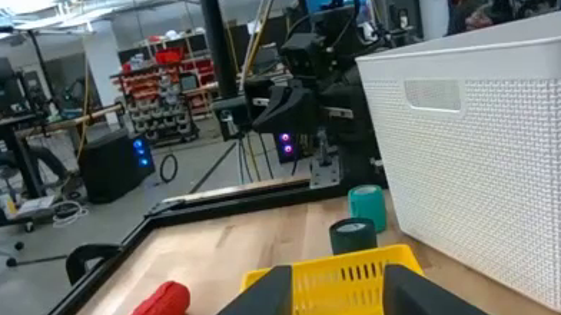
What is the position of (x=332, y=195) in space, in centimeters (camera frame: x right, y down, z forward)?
(8.9, 6.6, 78.3)

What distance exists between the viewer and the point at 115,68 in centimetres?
520.4

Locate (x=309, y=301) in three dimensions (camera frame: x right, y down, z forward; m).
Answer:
(0.028, 0.135, 0.422)

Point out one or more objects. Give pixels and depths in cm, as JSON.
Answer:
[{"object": "teal roll", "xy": [365, 206], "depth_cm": 59.0}]

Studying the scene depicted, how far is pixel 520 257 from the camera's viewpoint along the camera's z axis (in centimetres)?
35.5

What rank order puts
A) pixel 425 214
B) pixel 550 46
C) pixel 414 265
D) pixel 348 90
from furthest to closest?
pixel 348 90
pixel 425 214
pixel 414 265
pixel 550 46

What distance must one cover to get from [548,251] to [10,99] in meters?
4.607

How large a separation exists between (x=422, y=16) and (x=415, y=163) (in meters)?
4.788

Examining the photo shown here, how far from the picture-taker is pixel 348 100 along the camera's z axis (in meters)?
0.568

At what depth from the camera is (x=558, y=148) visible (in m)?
0.297

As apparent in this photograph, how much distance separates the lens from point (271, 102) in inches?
22.65

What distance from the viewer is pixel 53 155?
4.397 meters

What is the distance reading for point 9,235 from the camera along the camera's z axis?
408.2 cm

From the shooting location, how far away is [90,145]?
4.376 metres

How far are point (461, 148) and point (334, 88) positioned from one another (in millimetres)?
222

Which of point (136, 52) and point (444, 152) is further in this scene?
point (136, 52)

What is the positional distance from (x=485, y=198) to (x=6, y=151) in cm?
445.6

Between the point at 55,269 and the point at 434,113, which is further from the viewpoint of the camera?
the point at 55,269
